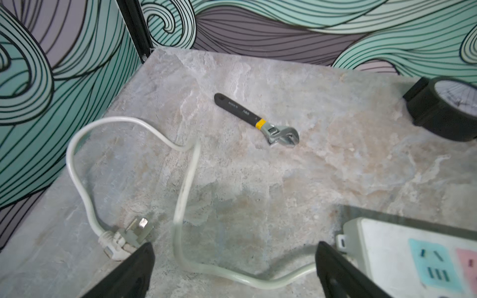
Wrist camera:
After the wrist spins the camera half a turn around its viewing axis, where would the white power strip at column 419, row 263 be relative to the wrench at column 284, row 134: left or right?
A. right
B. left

B

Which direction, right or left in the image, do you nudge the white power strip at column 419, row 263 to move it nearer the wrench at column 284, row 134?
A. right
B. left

B

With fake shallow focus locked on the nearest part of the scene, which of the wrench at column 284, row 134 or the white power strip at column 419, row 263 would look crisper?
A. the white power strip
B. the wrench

A

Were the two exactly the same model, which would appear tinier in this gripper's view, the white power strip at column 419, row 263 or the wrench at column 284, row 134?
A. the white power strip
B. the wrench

B

